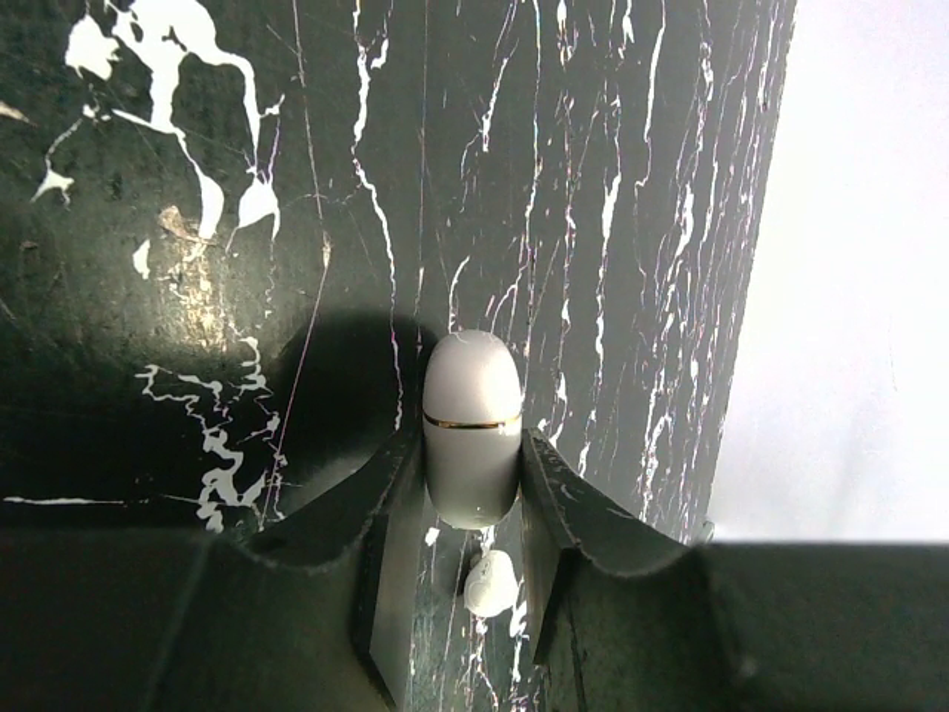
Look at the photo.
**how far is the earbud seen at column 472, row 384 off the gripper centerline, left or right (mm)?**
1 millimetre to the right

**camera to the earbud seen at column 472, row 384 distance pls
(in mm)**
~124 millimetres

